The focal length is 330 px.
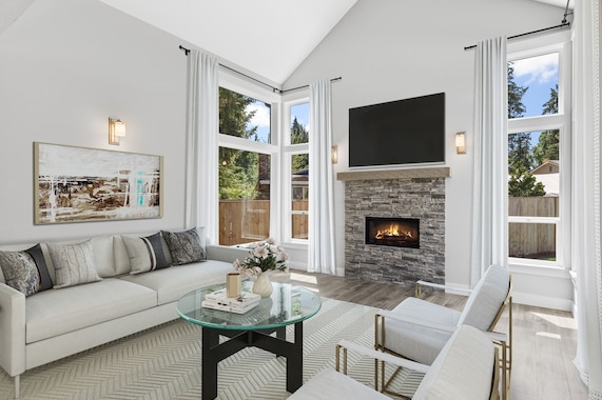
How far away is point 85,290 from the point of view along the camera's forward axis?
2.94 m

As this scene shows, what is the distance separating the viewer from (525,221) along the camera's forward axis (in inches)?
160

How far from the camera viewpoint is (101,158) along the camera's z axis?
3.80 m

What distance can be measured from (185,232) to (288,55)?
11.5ft

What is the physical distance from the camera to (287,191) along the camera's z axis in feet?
21.0

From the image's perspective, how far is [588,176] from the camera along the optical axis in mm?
2186

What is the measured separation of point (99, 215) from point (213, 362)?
2481mm

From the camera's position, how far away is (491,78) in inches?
161

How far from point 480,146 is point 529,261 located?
5.14 ft

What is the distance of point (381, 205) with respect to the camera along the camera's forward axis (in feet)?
16.7

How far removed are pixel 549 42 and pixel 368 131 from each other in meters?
2.46

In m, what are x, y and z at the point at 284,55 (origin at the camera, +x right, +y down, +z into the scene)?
(-0.28, -2.47, 5.72)

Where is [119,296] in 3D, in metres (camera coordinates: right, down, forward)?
(-1.55, 0.83, 2.90)

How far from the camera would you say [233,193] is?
5.57m

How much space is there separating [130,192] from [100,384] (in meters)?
2.29

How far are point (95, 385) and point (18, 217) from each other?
1.87 metres

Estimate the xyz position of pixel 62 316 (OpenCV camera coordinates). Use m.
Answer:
(-1.77, 0.87, 2.52)

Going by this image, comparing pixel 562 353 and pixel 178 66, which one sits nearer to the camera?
pixel 562 353

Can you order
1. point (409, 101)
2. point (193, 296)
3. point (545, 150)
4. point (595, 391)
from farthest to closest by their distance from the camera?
point (409, 101) > point (545, 150) > point (193, 296) > point (595, 391)

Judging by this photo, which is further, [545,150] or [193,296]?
[545,150]

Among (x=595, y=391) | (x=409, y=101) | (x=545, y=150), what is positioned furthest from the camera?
(x=409, y=101)

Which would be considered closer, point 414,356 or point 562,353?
point 414,356

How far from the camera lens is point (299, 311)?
2334mm
